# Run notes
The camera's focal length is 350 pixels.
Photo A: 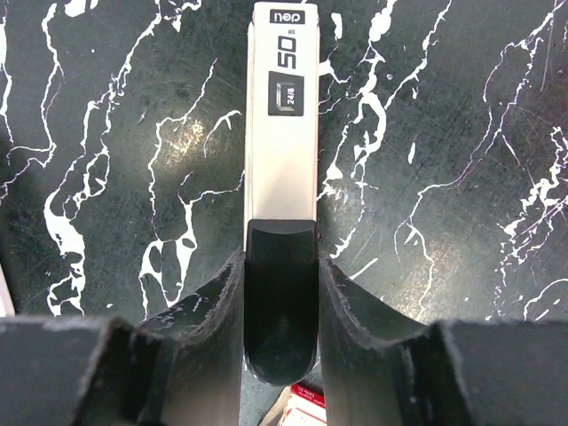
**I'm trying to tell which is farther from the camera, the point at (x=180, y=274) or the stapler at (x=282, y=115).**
point at (x=180, y=274)

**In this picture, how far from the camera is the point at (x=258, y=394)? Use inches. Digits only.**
7.8

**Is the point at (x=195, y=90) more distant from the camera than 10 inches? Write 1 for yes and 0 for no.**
0

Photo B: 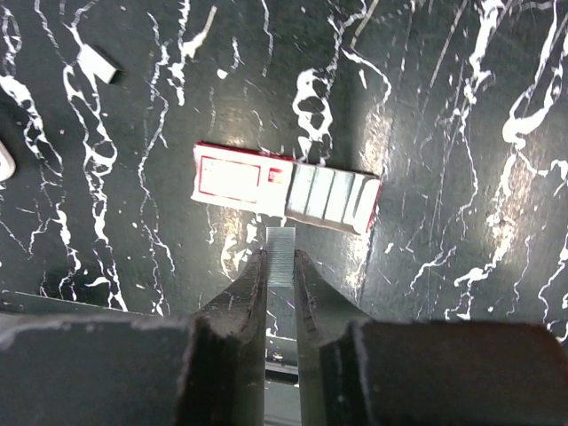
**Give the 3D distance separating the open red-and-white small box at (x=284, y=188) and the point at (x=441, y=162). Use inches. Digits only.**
4.1

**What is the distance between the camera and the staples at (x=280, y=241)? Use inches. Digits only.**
5.9

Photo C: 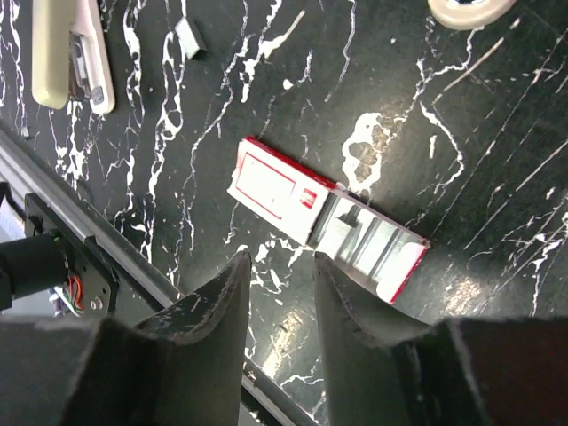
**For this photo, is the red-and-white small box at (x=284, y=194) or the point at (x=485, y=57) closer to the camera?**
point at (x=485, y=57)

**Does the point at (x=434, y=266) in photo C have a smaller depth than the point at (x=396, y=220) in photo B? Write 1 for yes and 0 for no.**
1

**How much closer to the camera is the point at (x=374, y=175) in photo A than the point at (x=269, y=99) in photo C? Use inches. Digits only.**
1.6

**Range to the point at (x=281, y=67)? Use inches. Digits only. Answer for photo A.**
5.2

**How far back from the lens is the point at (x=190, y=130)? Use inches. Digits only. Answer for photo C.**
10.2

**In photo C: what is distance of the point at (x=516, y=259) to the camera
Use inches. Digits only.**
6.1

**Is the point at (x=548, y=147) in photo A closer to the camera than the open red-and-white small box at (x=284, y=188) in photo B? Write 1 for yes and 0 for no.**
1

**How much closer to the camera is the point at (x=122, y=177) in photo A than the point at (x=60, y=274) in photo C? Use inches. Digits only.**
8.4

